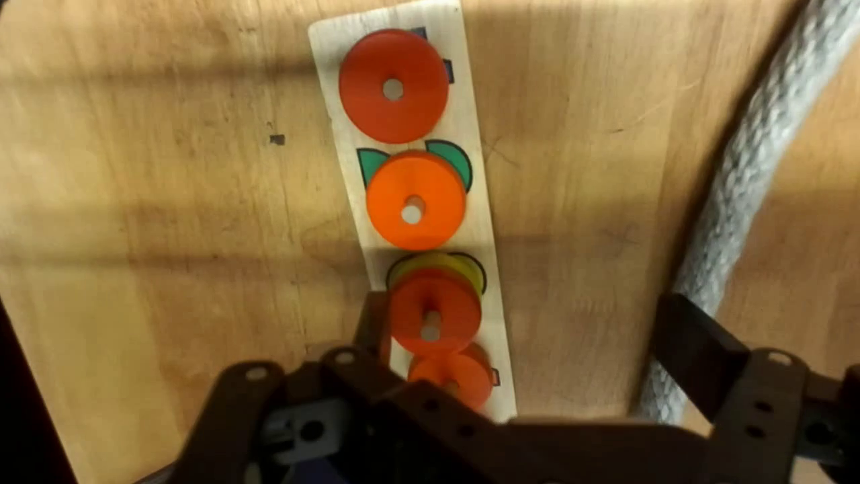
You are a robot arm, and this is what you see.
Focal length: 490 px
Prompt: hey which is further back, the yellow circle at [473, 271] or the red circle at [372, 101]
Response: The yellow circle is further.

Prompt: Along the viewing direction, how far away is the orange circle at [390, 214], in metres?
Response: About 0.178 metres from the camera.

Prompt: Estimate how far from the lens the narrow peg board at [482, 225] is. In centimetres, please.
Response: It's about 19.7 centimetres away.

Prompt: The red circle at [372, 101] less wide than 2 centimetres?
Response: No.

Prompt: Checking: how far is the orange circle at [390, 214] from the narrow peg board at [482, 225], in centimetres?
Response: Just about 4.0 centimetres.

